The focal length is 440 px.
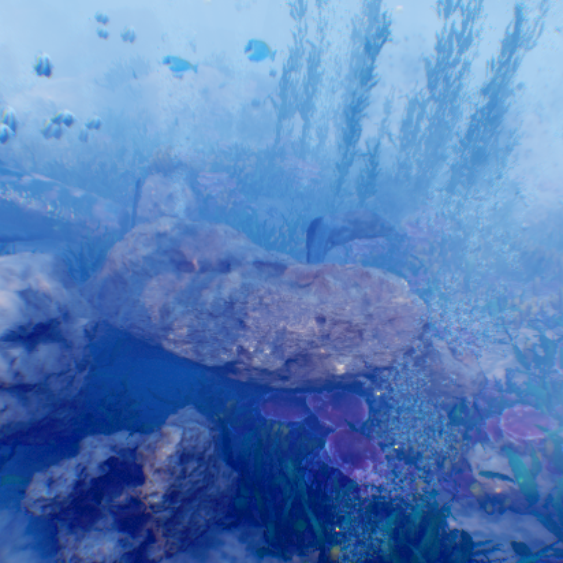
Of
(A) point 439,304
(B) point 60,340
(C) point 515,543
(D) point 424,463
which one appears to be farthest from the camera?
(A) point 439,304

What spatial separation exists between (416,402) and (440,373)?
2.77 ft

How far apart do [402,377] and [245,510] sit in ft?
11.2

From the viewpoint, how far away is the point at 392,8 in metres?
68.1

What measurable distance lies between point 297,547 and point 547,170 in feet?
118

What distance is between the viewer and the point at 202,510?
4589 millimetres

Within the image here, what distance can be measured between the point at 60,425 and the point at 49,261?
229 cm

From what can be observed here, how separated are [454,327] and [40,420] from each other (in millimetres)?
8231

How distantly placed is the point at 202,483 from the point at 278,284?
3.36 metres

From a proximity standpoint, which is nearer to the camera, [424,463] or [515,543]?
[515,543]

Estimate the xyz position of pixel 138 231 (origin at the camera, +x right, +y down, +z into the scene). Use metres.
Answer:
(-2.58, -0.84, 8.25)

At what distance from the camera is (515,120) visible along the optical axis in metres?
33.5

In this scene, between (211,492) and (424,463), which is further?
(424,463)

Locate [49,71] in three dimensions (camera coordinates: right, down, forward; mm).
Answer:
(-4580, -4071, 9502)

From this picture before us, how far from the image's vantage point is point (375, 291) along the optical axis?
6.77 meters

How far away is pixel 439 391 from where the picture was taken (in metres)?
7.31

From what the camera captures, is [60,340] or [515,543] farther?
[60,340]

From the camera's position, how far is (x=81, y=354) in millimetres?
5989

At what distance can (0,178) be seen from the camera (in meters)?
11.1

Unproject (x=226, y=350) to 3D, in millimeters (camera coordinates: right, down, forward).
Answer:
(-856, 1117, 6803)

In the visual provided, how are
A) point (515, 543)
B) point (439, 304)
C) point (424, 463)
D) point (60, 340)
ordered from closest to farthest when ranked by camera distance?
1. point (515, 543)
2. point (60, 340)
3. point (424, 463)
4. point (439, 304)

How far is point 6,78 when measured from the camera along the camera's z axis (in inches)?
1064

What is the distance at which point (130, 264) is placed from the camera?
26.0 feet
